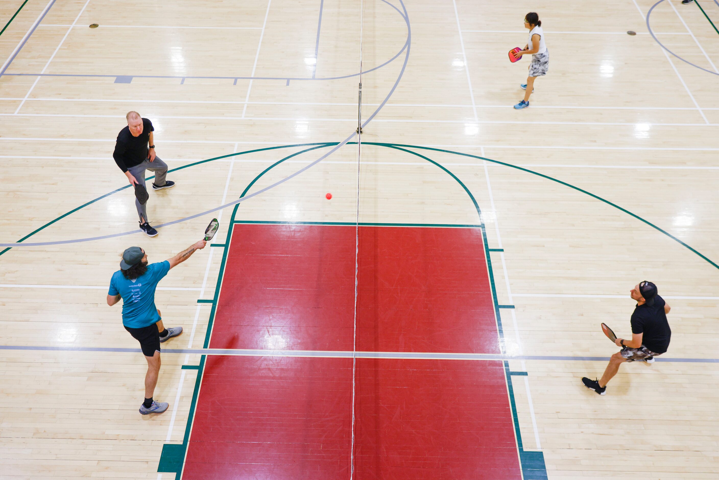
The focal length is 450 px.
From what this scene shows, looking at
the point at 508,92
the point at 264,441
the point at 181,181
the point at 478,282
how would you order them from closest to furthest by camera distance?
the point at 264,441 < the point at 478,282 < the point at 181,181 < the point at 508,92

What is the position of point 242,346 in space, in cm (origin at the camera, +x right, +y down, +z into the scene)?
(-146, 133, 561)

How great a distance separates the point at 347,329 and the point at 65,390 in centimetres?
338

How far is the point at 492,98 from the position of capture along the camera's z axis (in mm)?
8789

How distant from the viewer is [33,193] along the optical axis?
23.6 feet

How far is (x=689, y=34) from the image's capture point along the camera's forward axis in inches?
401

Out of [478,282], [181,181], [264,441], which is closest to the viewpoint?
[264,441]

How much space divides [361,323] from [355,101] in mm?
4748

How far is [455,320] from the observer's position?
19.1 feet

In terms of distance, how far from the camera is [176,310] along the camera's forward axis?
5906 millimetres

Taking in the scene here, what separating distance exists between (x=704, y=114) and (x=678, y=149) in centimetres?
131

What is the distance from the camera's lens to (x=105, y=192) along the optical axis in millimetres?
7238

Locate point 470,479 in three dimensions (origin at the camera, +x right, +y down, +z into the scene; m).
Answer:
(1.17, 2.51, 4.70)

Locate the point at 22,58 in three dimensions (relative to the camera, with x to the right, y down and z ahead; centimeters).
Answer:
(-710, -382, 947)

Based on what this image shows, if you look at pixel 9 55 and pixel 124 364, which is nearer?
pixel 124 364

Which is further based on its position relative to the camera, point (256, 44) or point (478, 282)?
point (256, 44)

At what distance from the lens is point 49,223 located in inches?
269

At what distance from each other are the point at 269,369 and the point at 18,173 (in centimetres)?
566

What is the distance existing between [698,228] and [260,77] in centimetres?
815

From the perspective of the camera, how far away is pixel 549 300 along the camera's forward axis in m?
6.08

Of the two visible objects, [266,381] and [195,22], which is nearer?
[266,381]

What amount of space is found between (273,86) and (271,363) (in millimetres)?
5745

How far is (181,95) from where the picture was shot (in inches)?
345
